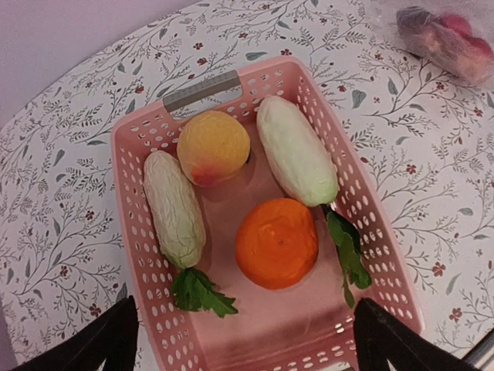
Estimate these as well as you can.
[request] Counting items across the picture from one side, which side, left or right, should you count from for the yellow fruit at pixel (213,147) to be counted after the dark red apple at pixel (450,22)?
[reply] right
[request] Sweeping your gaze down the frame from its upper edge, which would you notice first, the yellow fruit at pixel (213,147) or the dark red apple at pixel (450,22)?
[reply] the dark red apple
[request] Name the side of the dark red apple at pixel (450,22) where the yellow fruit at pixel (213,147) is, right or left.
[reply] left
